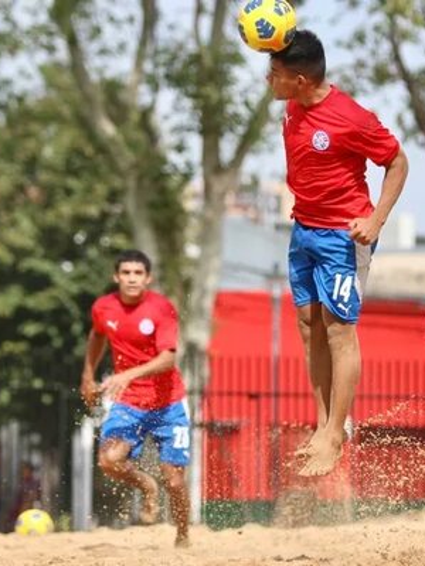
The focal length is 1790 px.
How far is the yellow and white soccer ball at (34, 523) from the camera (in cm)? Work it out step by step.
Endpoints: (15, 525), (54, 525)
Physical size ~ 34.0 cm
Size in the image = 54 - 15 = 39 px
Distance from the camera = focal length * physical size / size in the image = 1790 * 34.0 / 39 = 1560.5 cm
